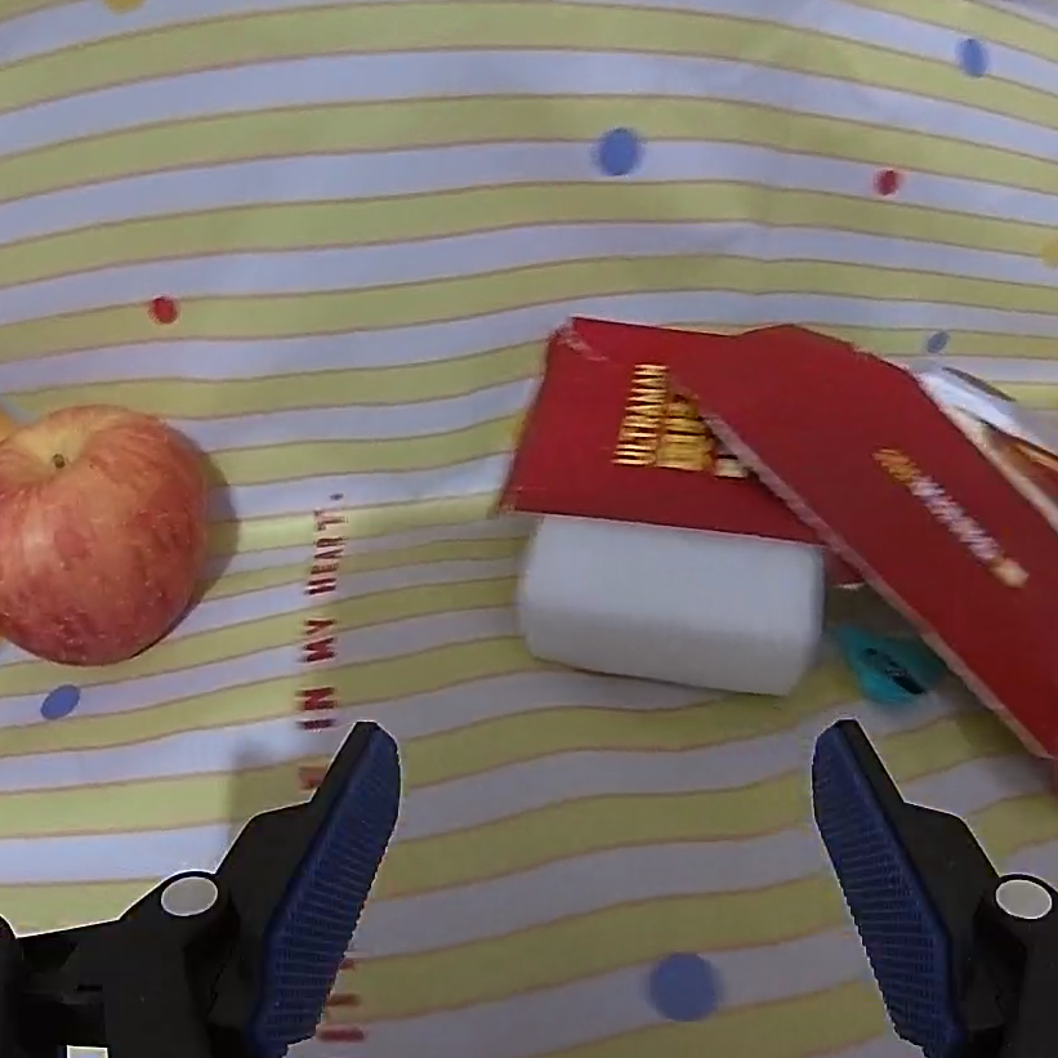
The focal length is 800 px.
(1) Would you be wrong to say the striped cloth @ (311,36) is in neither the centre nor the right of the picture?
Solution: no
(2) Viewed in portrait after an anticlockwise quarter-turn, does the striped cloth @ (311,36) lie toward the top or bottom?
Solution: bottom
